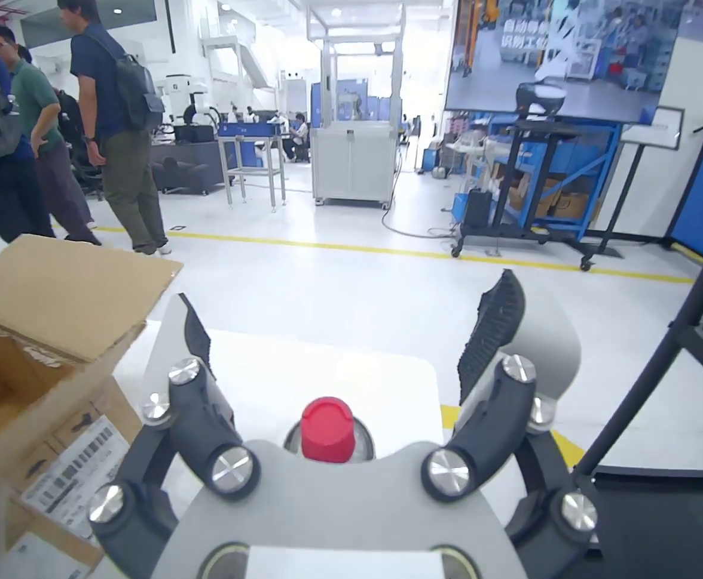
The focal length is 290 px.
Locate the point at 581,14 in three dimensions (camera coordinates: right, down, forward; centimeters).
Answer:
(183.4, -218.1, 187.8)

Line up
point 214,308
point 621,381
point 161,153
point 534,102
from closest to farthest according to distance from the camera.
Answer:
point 621,381, point 214,308, point 534,102, point 161,153

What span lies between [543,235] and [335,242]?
202.6 cm

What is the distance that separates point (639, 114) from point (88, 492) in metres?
3.660

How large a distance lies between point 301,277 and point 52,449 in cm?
192.9

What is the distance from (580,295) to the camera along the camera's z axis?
6.656 feet

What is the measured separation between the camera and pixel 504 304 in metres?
0.089

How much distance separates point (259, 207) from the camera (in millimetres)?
3635

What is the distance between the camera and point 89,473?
8.26 inches

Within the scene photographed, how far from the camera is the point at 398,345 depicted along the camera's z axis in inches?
58.32

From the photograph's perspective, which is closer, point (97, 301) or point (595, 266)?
point (97, 301)

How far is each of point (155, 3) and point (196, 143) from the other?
274.6 centimetres

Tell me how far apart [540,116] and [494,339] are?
305.9 cm

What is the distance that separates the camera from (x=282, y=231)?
9.497 ft

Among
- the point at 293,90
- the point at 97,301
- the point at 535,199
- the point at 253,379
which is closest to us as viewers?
the point at 97,301

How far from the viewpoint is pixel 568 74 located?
81.94 inches

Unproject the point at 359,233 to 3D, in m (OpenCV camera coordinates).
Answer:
(0.054, -0.590, 2.944)

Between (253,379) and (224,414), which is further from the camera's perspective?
(253,379)

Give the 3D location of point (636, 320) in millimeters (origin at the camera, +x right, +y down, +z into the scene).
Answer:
(1874, 215, 1752)

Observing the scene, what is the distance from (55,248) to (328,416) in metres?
0.377

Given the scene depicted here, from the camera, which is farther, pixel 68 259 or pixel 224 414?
pixel 68 259

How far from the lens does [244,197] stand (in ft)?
12.601

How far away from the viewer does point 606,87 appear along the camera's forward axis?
207.3 cm
